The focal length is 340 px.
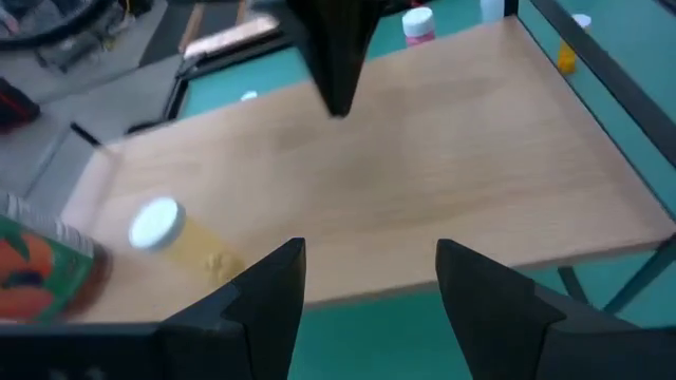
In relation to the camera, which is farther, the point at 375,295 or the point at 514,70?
the point at 514,70

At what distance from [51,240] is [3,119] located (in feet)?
12.79

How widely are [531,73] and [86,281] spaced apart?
12.41 inches

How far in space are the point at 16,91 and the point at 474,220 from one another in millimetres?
4043

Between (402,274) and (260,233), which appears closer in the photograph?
(402,274)

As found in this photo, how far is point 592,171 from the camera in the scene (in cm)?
16.9

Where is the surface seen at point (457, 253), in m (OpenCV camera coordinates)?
(0.031, 0.016, 0.092)

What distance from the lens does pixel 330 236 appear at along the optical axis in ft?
0.64

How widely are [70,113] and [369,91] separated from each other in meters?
3.43

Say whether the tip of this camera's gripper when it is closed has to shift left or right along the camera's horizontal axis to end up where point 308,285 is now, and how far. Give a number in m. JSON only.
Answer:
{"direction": "left", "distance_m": 0.027}

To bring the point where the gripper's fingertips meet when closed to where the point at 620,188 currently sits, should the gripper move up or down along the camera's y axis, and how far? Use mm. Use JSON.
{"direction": "up", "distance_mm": 21}

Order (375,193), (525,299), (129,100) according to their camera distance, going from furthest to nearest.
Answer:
(129,100), (375,193), (525,299)

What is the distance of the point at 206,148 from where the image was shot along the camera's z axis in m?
0.28

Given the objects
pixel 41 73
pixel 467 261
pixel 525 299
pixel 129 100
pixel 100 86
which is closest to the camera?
pixel 525 299

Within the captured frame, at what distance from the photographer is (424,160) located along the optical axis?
0.21 metres

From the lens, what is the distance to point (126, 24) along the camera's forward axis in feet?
11.74

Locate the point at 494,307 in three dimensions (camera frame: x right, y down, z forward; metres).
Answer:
(0.033, 0.025, 0.073)

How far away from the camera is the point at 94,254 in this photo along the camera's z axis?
227 mm

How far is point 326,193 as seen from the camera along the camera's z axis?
21.5cm

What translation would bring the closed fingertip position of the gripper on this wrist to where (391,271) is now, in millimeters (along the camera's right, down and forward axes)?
(15, 20, 62)

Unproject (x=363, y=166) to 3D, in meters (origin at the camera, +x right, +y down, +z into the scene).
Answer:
(0.015, -0.017, 0.218)

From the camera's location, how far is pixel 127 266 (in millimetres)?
232

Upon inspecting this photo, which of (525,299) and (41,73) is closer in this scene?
(525,299)

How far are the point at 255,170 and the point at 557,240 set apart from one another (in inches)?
7.47

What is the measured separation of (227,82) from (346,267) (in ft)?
1.77

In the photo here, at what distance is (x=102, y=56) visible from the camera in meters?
3.28

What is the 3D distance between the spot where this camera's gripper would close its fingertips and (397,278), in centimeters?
6.5
